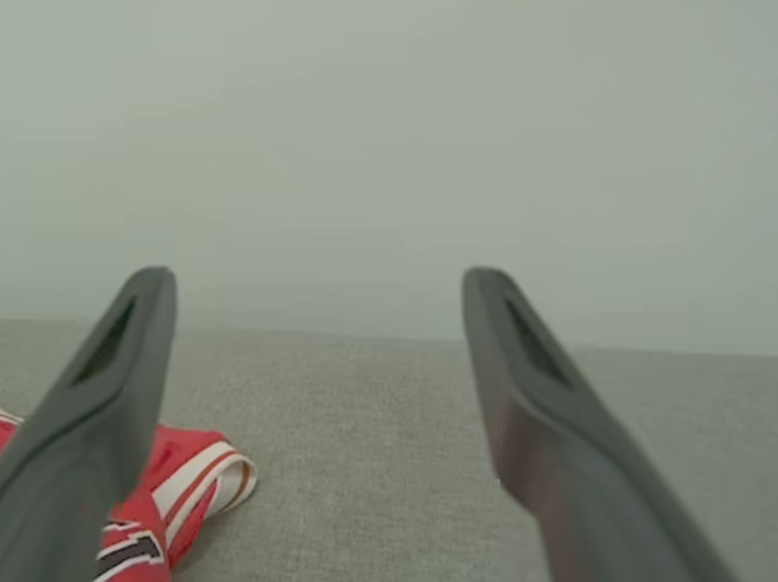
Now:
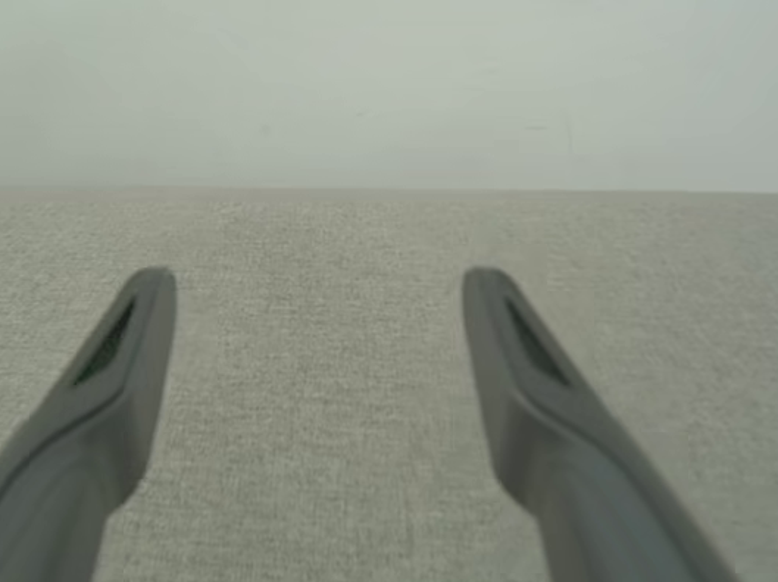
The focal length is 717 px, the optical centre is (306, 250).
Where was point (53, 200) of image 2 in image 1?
[213, 342]
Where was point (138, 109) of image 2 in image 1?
[266, 261]
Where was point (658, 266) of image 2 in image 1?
[716, 422]
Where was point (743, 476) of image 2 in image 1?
out of view
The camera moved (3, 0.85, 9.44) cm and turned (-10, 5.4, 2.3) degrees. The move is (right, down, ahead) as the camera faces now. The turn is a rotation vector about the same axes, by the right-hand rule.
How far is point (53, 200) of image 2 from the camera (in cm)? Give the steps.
In image 1: (213, 342)
Lens distortion: small
Corrected for the turn = (213, 342) rotated by (10, -5.4, -2.3) degrees = (145, 222)
Parallax in x = 145 − 53 = 92 px
Pixels from centre = 145 − 306 = -161 px
Depth = (focal length × move right − pixels from centre × move ahead) / parallax = (717 × 3 − (-161) × 9.44) / 92 = (2151 − (-1519.84)) / 92 = 3670.84 / 92 = 39.9 cm
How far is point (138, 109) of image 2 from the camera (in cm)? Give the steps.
In image 1: (266, 261)
Lens distortion: small
Corrected for the turn = (266, 261) rotated by (10, -5.4, -2.3) degrees = (194, 137)
Parallax in x = 194 − 138 = 56 px
Pixels from centre = 194 − 306 = -112 px
Depth = (focal length × move right − pixels from centre × move ahead) / parallax = (717 × 3 − (-112) × 9.44) / 56 = (2151 − (-1057.28)) / 56 = 3208.28 / 56 = 57.3 cm
